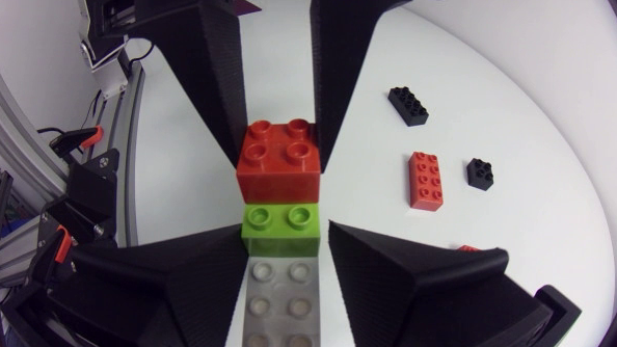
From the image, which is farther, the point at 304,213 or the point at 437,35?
the point at 437,35

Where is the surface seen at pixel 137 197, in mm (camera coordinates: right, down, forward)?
(-202, 31, 227)

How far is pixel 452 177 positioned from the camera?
25.5 centimetres

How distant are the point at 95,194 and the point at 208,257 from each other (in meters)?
0.182

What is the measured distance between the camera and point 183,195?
23.3 cm

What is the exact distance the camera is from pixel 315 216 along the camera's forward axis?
0.112 metres

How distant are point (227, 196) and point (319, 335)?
0.604ft

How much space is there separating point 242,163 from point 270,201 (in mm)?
21

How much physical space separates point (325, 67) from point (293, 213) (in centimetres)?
6.4

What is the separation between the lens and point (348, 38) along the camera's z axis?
0.212 feet

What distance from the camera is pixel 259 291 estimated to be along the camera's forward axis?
0.088 m

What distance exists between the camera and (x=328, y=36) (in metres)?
0.064

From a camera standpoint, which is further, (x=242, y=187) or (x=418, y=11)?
(x=418, y=11)

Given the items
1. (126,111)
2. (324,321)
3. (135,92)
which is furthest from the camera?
(135,92)

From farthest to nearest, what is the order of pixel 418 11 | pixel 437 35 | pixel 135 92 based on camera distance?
pixel 418 11
pixel 437 35
pixel 135 92

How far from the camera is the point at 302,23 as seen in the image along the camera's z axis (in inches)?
20.18

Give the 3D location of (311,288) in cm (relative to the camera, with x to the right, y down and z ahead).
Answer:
(0.2, 4.8, 9.1)

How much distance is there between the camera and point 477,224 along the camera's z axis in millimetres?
219

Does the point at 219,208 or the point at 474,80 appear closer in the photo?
the point at 219,208

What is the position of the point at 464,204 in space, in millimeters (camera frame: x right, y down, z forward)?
(185, 37, 234)

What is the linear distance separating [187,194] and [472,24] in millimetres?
831

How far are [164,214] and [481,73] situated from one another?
2.244 ft

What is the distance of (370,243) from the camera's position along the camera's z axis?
8.5 centimetres
